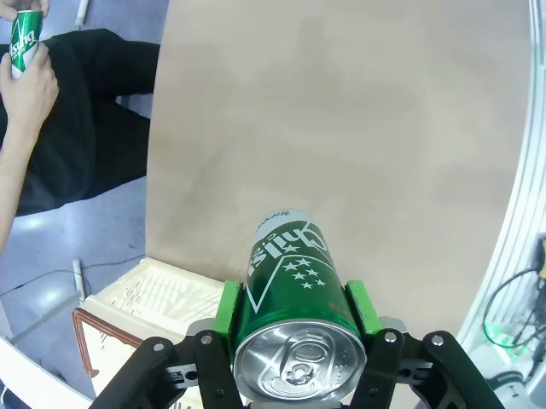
The spot at (24,315) vs the spot at (214,203), which is nearer the lens?
Answer:
The spot at (214,203).
From the spot at (214,203), how far is the spot at (24,315)? A rough figure will do.
Answer:
300 centimetres.
Do you think the spot at (140,291) or the spot at (54,228) is closer to the camera?
Answer:
The spot at (140,291).
The spot at (409,76) is how far from the spot at (54,228)? A rough figure will do.
Answer:
218 centimetres.
Tell me the distance from the viewpoint to the spot at (509,88). A rough figure will do.
Answer:
34 centimetres.
From the camera, how far is the spot at (409,76)? A rough figure will do.
Answer:
38 centimetres.
